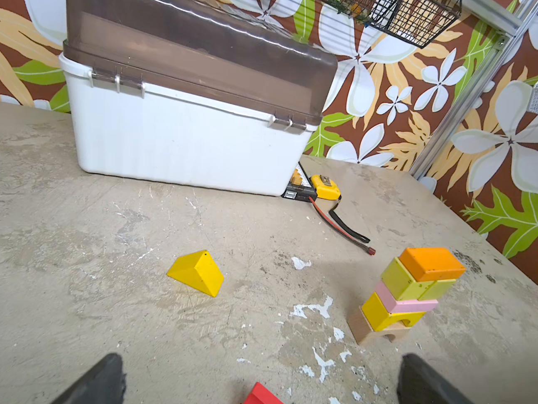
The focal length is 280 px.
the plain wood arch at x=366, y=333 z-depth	30.4cm
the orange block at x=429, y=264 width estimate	3.3cm
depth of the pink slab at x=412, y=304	28.3cm
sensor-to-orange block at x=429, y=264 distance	25.9cm
